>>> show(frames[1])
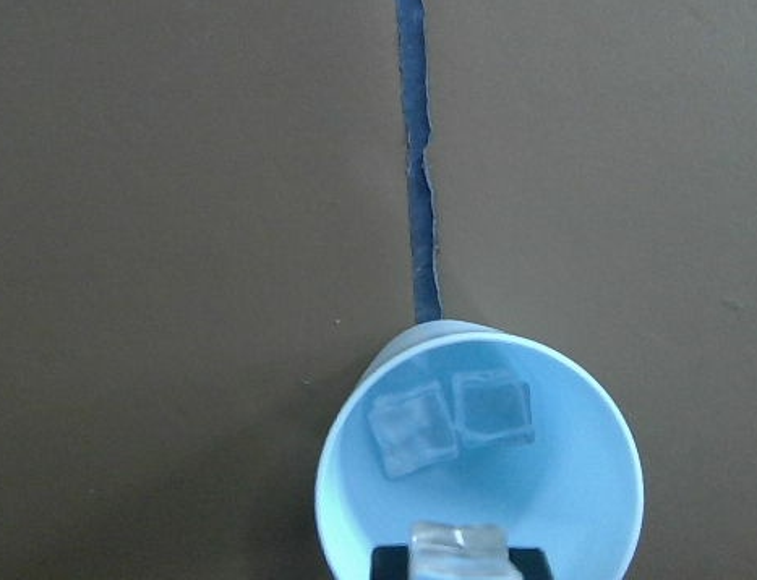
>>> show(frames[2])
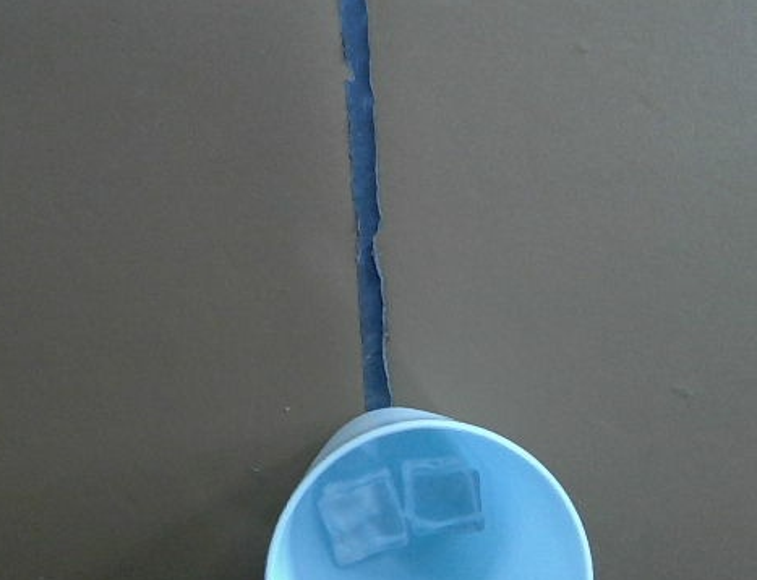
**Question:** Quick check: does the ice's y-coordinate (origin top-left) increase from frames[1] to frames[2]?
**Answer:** yes

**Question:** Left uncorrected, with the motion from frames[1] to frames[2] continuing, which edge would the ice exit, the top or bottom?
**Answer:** bottom

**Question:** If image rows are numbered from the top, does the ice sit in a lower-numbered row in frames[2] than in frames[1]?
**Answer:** no

